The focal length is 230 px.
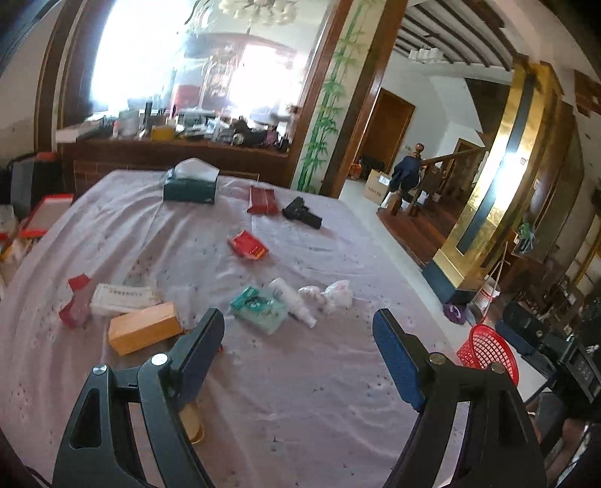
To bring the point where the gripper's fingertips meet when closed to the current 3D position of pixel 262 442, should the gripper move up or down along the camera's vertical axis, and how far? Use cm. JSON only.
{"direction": "down", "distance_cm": 18.2}

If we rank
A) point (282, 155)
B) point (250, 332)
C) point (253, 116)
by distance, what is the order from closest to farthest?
point (250, 332) → point (282, 155) → point (253, 116)

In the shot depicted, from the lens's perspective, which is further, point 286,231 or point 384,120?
point 384,120

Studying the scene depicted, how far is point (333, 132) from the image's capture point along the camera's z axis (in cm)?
104.3

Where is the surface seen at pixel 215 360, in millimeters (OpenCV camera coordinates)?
(-110, 146, 264)

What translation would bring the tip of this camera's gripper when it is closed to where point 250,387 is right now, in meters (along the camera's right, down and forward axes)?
(-0.061, 0.138, 0.118)

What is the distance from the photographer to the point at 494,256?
161.3 cm

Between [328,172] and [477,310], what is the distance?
6.742 ft

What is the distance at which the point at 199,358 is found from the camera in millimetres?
80

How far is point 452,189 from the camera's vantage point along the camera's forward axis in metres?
2.96

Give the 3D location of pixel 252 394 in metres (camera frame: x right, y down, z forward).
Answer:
(-0.057, 0.179, 0.241)

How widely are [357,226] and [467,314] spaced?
6.339 ft

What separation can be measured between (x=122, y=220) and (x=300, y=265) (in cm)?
42.8

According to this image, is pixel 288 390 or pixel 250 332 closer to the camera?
pixel 288 390

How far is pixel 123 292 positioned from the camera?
269 mm

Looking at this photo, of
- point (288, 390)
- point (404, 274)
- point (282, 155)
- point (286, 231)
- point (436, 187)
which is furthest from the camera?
point (436, 187)

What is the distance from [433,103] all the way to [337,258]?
18.812 ft

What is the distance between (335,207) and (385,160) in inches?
186.50

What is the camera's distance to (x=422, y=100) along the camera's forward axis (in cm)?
388.0

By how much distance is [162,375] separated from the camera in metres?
0.06

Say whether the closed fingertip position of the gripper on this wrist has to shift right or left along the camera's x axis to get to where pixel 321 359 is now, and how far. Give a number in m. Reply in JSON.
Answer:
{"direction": "right", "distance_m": 0.033}

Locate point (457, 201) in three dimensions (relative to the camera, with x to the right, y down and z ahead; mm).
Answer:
(2432, -755, 2893)

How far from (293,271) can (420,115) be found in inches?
220.18

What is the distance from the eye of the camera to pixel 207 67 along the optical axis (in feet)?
4.37

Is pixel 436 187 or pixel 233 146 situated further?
pixel 436 187

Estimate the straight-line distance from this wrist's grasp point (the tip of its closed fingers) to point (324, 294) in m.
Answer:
0.27

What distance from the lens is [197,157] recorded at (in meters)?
0.81
